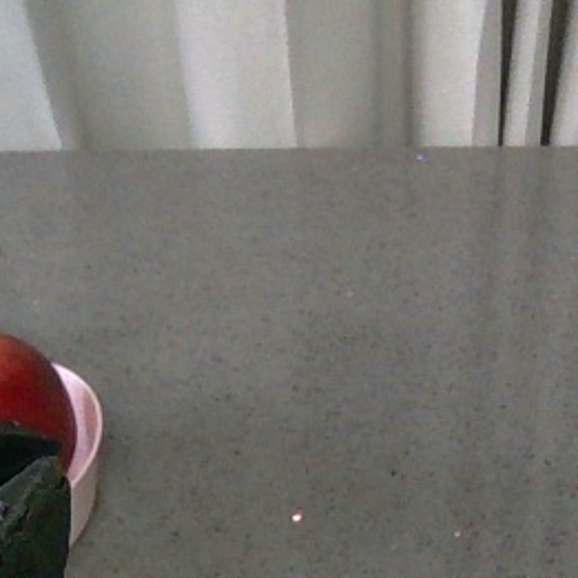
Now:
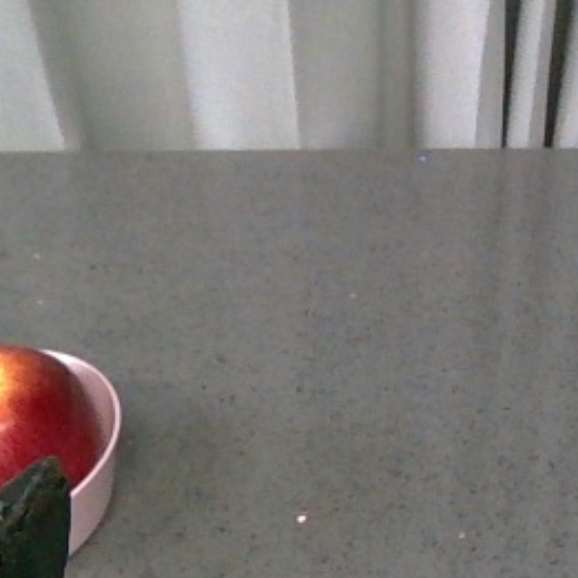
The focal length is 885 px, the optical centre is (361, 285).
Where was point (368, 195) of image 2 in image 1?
[365, 194]
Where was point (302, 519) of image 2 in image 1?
[297, 518]
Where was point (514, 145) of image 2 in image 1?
[511, 142]
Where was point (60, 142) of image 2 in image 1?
[58, 142]
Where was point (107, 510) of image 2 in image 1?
[95, 509]
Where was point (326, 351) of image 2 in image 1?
[322, 349]
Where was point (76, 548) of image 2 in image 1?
[72, 548]
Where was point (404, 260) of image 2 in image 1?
[400, 258]
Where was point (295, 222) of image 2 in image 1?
[292, 221]
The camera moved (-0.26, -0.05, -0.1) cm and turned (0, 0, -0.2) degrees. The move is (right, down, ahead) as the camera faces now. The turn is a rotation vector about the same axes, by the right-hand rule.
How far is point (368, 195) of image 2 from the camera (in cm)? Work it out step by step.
In image 1: (365, 194)
Lens distortion: small
With the camera's turn undone = (365, 194) rotated by (0, 0, 0.2) degrees = (365, 194)
Parallax in x = 365 - 368 = -3 px, too small to triangulate
Depth by eye ~ 64.5 cm
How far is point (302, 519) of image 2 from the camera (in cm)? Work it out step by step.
In image 1: (297, 518)
Lens distortion: small
With the camera's turn undone = (297, 518) rotated by (0, 0, 0.2) degrees = (296, 518)
Parallax in x = 296 - 302 = -6 px, too small to triangulate
Depth by eye ~ 38.9 cm
